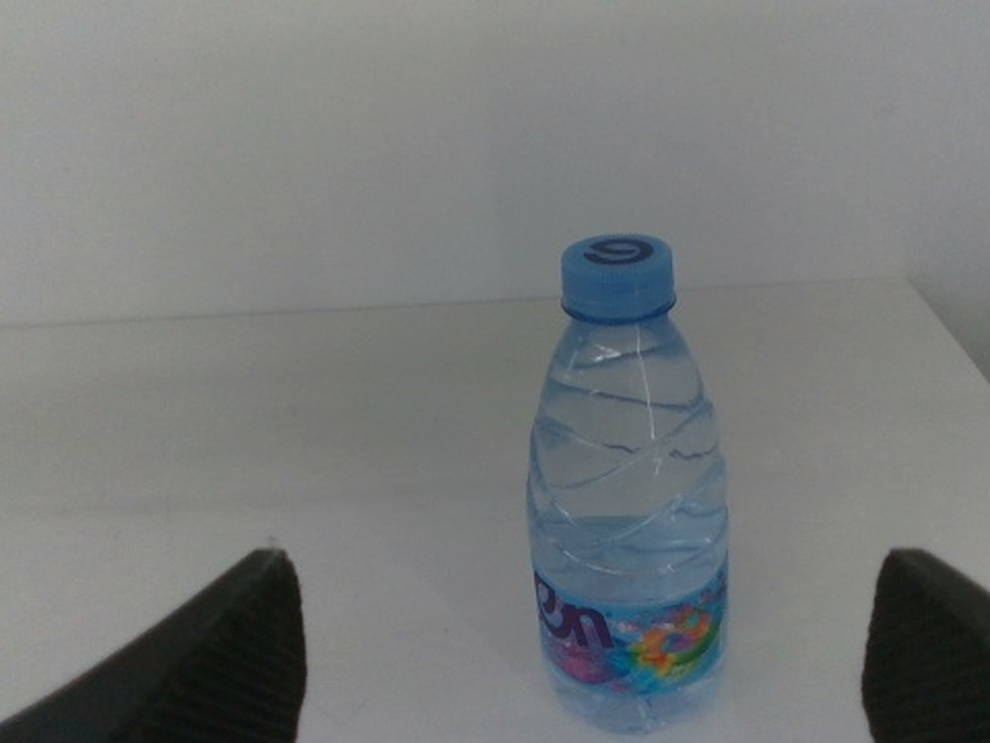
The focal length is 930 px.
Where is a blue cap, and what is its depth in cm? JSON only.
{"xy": [615, 265], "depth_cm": 24.9}
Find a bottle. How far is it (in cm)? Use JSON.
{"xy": [625, 475], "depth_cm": 26.8}
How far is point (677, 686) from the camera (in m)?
0.30
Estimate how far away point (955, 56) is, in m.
0.56
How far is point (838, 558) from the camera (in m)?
0.39
